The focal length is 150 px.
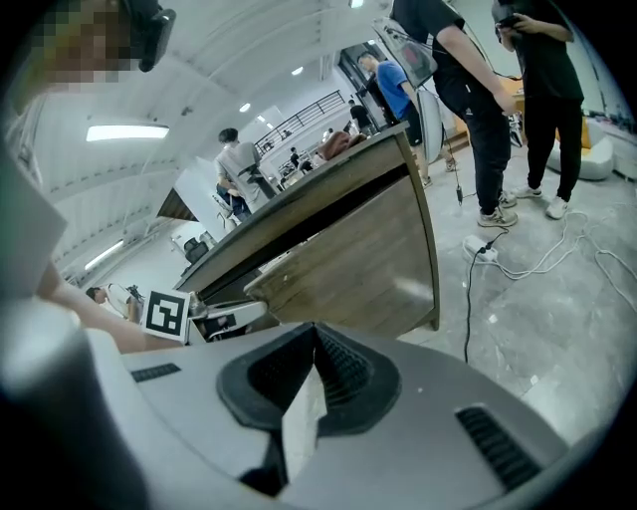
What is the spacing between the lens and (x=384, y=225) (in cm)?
28.4

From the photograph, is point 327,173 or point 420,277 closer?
point 327,173

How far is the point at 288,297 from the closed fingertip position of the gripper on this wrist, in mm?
182

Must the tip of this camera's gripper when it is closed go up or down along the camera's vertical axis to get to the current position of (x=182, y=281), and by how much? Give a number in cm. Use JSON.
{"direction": "down", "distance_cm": 3.7}

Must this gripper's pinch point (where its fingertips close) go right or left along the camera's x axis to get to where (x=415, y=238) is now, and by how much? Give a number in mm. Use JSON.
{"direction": "right", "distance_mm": 228}

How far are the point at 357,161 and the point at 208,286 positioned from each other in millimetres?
468

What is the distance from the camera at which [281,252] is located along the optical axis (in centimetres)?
31.8

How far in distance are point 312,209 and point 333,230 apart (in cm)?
5.5

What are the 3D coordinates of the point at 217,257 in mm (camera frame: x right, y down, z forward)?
(-229, 16, 310)

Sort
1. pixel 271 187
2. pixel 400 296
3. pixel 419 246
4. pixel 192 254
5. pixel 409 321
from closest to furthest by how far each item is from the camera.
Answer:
pixel 419 246, pixel 400 296, pixel 409 321, pixel 271 187, pixel 192 254

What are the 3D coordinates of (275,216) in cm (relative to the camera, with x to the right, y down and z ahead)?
(-7.7, -6.3, 27.0)

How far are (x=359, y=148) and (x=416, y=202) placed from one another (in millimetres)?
156

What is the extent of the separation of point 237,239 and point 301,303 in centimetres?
18.6

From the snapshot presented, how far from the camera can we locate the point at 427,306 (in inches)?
16.55

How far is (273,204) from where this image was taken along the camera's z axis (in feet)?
0.834

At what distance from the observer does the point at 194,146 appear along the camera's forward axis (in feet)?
7.654

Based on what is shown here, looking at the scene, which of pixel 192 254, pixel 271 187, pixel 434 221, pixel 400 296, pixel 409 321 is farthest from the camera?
pixel 192 254

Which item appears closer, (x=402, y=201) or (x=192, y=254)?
(x=402, y=201)

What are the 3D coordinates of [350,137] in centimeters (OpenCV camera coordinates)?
(8.6, -28.5, 32.2)

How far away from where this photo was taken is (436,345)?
47.3 centimetres

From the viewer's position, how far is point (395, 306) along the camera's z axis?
0.388m

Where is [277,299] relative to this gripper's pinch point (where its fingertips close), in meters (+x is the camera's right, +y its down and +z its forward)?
(-0.068, 0.039, 0.166)

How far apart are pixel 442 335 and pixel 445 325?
50 millimetres

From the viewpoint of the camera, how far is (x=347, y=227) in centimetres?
26.8

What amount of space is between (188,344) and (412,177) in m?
0.451

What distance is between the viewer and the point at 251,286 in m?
0.251

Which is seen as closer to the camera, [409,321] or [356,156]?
[356,156]
